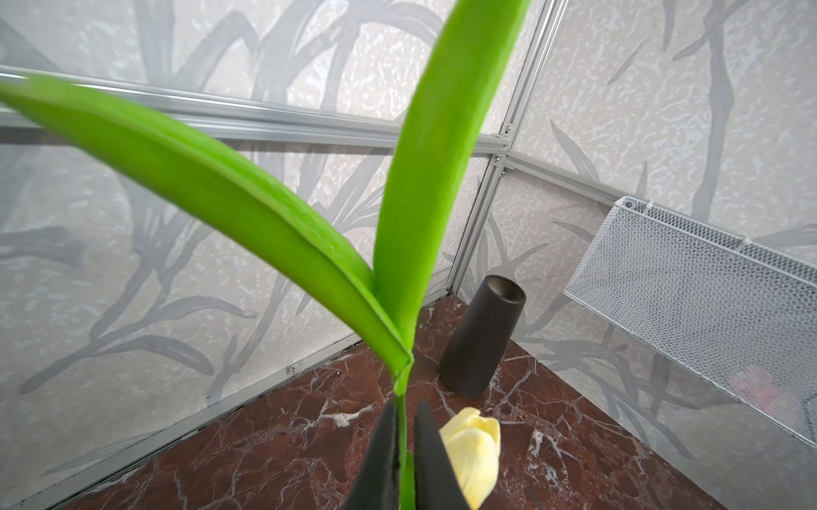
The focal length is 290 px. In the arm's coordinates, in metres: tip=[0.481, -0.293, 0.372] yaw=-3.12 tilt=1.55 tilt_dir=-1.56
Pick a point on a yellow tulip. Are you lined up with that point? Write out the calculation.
Yellow tulip: at (469, 432)
Spot straight below the gripper: (404, 419)
Gap right in the picture ≈ 0.035 m
Gap up in the picture ≈ 0.018 m (measured parallel to the ground, though from here the point appears below the landing spot)
Picture right, in the arm's axes = (cos(yaw), sin(yaw)) = (cos(-3.12), sin(-3.12)) = (-1.000, -0.022)
Picture up, in the arm's axes = (-sin(yaw), cos(yaw)) = (0.022, -1.000)
Move = gap right × picture right + gap up × picture up = 0.035 × (-1.000, -0.022) + 0.018 × (0.022, -1.000) = (-0.035, -0.019) m
Target = tip + move = (0.481, -0.293) + (-0.035, -0.019) = (0.446, -0.312) m
Length of the move = √((-0.035)² + (-0.019)²) = 0.040 m
Lined up (within 0.02 m)? 0.040 ≥ 0.02, so no
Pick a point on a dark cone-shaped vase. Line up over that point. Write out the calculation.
Dark cone-shaped vase: at (472, 356)
Spot straight below the gripper: (404, 419)
Gap right in the picture ≈ 0.181 m
Gap up in the picture ≈ 0.301 m
Picture right, in the arm's axes = (cos(yaw), sin(yaw)) = (cos(-3.12), sin(-3.12)) = (-1.000, -0.022)
Picture up, in the arm's axes = (-sin(yaw), cos(yaw)) = (0.022, -1.000)
Move = gap right × picture right + gap up × picture up = 0.181 × (-1.000, -0.022) + 0.301 × (0.022, -1.000) = (-0.174, -0.305) m
Target = tip + move = (0.481, -0.293) + (-0.174, -0.305) = (0.307, -0.598) m
Length of the move = √((-0.174)² + (-0.305)²) = 0.351 m
Already lined up (within 0.02 m)? 0.351 ≥ 0.02, so no
